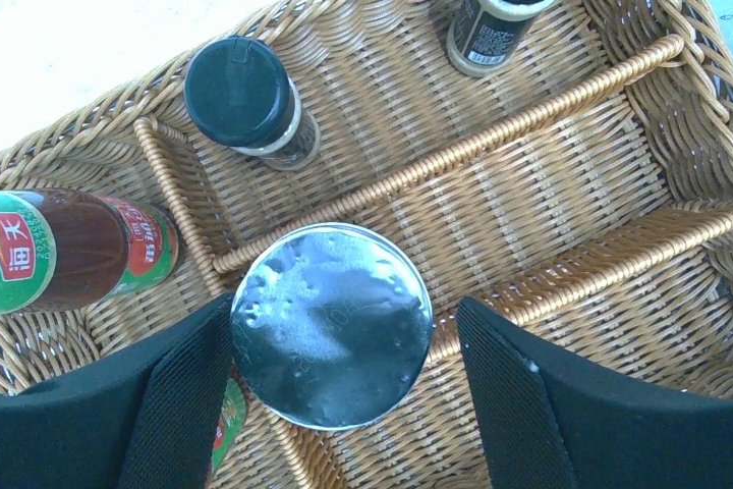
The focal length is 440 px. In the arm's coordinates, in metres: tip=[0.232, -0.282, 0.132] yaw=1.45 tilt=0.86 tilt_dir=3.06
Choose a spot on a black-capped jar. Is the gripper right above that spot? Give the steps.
Black-capped jar: pixel (249, 114)
Going straight down, the gripper lands at: (349, 304)
Offset right in the picture ≈ -0.039 m
Offset up in the picture ≈ 0.069 m
Picture right, in the arm's axes = (cos(yaw), sin(yaw)) = (cos(1.45), sin(1.45)) = (0.121, 0.993)
Picture up, in the arm's axes = (-sin(yaw), cos(yaw)) = (-0.993, 0.121)
Move = offset right × picture right + offset up × picture up = -0.039 × (0.121, 0.993) + 0.069 × (-0.993, 0.121) = (-0.073, -0.030) m
New position = tip + move = (0.232, -0.282) + (-0.073, -0.030) = (0.159, -0.312) m
Length of the move = √((-0.073)² + (-0.030)²) = 0.079 m
Lined up (within 0.02 m)? 0.079 ≥ 0.02, so no
